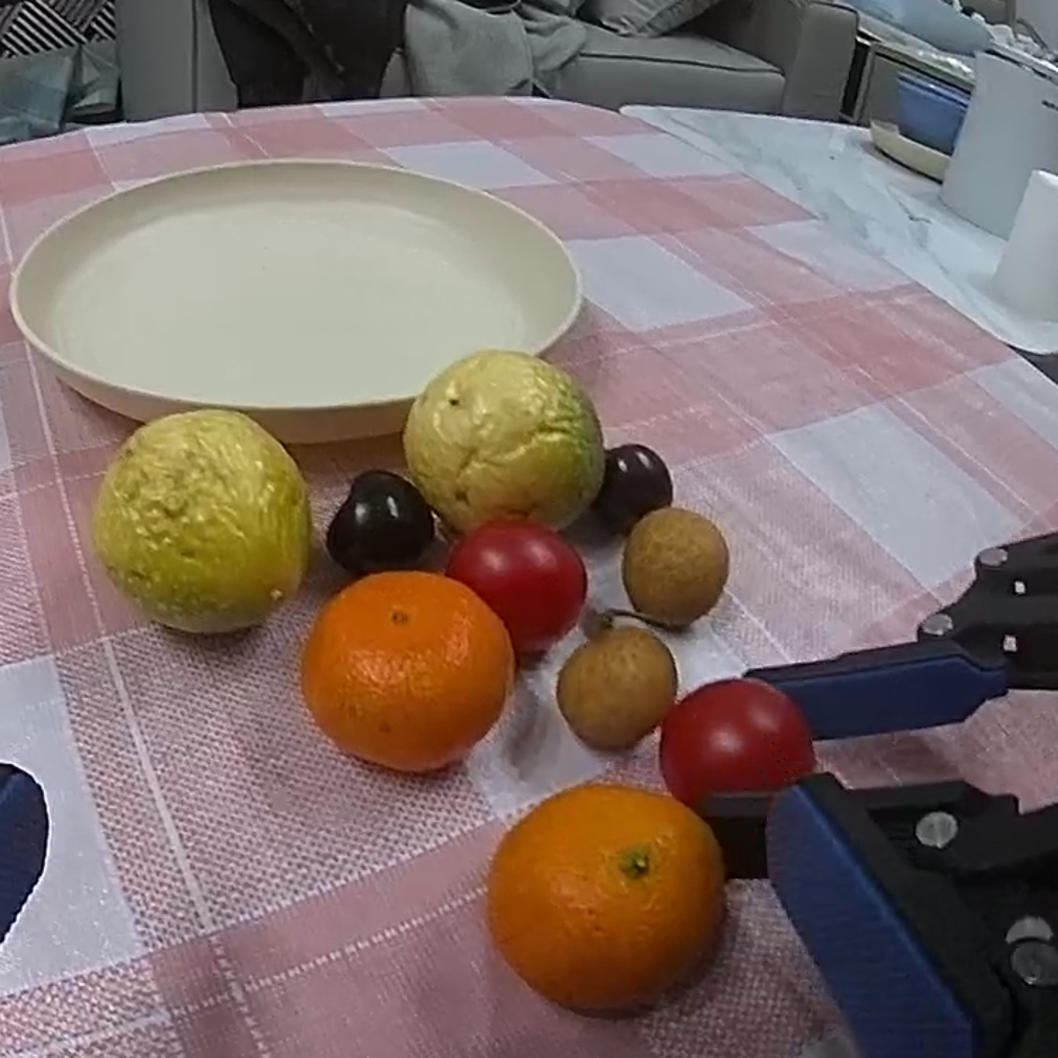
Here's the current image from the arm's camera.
An arrow drawn on the photo from the yellow-green fruit at [204, 506] to the cherry tomato at [517, 569] points which way horizontally, left or right? Return JSON.
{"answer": "right"}
Which image half, right or left, should the arm drop a lid in so it shares a side with the part of the cream plate at [298, 295]? Return JSON.
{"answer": "left"}
Swinging the camera to the left, is the yellow-green fruit at [204, 506] lost from view earlier or later than the middle of the current shot? Return JSON.
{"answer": "later"}
